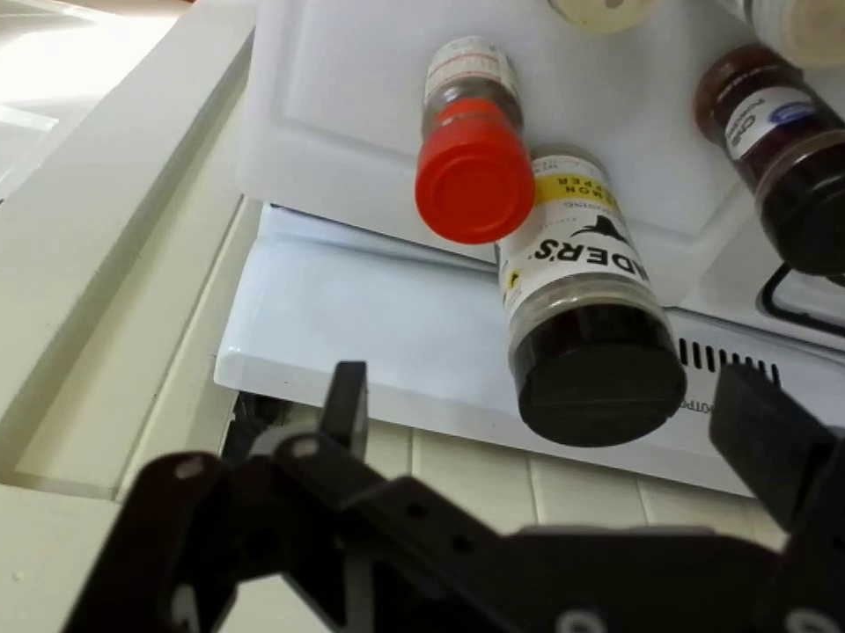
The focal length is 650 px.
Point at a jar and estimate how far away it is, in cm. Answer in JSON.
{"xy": [592, 357], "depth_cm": 23.8}
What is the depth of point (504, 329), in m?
0.424
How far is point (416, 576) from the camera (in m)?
0.082
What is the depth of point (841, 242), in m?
0.242
